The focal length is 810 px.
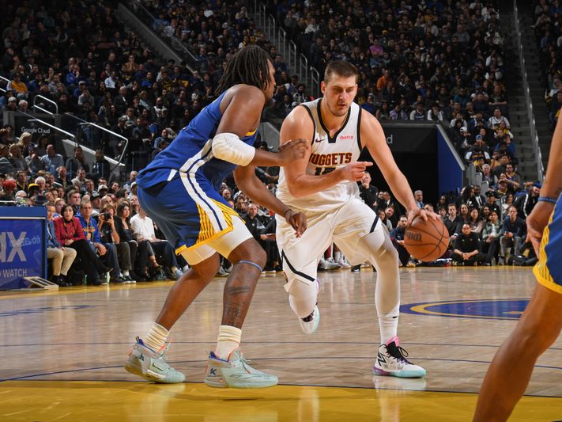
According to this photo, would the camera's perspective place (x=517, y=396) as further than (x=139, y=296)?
No

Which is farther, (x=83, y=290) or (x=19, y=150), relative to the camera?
(x=19, y=150)

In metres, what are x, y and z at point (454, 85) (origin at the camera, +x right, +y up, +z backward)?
(5.19, 3.75, -24.31)

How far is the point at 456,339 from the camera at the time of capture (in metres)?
5.85

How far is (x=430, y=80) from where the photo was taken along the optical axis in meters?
24.5

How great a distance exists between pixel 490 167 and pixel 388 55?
6221mm

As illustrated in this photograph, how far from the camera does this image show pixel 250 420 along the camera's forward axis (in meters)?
3.45

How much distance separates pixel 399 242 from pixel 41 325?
989 centimetres

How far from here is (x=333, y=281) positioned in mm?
13049

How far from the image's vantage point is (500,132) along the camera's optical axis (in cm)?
2201

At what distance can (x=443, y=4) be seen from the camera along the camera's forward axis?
1095 inches

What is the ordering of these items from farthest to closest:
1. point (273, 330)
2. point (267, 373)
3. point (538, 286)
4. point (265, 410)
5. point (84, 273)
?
point (84, 273) → point (273, 330) → point (267, 373) → point (265, 410) → point (538, 286)

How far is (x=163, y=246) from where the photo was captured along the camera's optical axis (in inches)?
555

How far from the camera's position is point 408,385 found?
4199 millimetres

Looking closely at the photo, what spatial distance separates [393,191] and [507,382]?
2.58m

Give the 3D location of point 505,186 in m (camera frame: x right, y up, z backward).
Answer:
(5.21, 0.57, -18.93)

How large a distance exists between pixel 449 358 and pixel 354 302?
4255 mm

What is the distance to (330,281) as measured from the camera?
1307cm

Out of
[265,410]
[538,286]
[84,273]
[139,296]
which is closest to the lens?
[538,286]

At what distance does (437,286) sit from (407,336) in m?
5.82

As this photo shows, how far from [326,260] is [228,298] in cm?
1274

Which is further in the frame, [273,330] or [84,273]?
[84,273]

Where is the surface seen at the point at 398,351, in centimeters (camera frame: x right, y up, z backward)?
(66, -79, -457)
